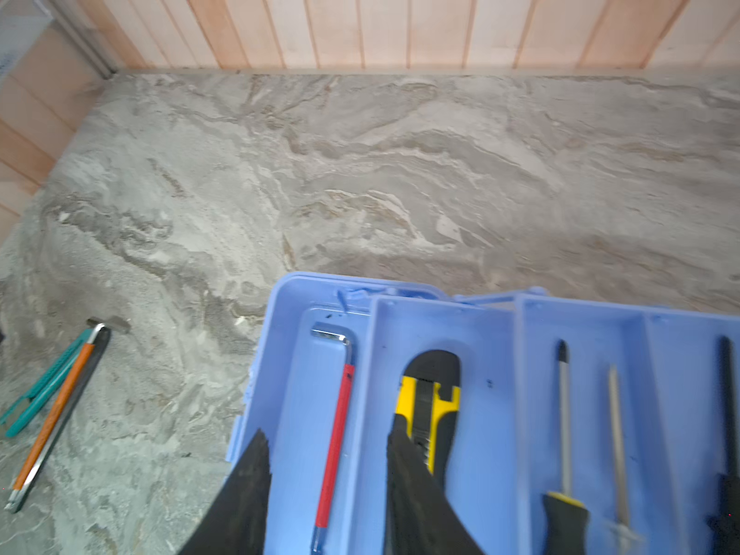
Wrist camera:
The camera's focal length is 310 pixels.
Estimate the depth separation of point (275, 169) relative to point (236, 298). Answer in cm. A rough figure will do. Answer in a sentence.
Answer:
Point (275, 169) is 6 cm farther back.
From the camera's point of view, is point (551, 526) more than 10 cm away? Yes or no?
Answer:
yes
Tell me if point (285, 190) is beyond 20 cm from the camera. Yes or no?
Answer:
yes
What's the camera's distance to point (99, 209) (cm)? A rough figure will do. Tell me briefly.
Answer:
About 43 cm from the camera.
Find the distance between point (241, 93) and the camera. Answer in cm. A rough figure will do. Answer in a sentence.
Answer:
I'd say 48 cm.
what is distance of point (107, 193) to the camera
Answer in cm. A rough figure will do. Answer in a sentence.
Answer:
It's 44 cm away.
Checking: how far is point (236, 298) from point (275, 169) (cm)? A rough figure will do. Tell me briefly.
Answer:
Somewhere around 18 cm.
